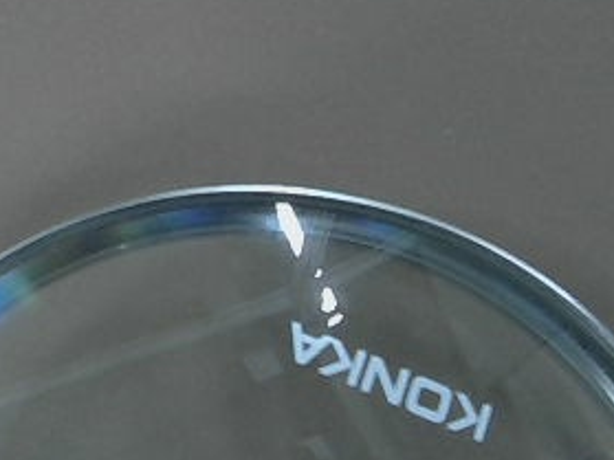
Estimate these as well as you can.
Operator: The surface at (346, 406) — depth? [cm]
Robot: Approximately 20.3 cm.
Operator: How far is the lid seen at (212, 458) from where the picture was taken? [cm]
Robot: Approximately 20.3 cm.
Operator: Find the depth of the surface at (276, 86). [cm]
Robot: Approximately 20.8 cm.
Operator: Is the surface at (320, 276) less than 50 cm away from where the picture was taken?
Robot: Yes.
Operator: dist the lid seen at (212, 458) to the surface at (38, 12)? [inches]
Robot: Approximately 3.8 in.
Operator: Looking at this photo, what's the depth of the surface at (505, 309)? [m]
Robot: Approximately 0.204 m.
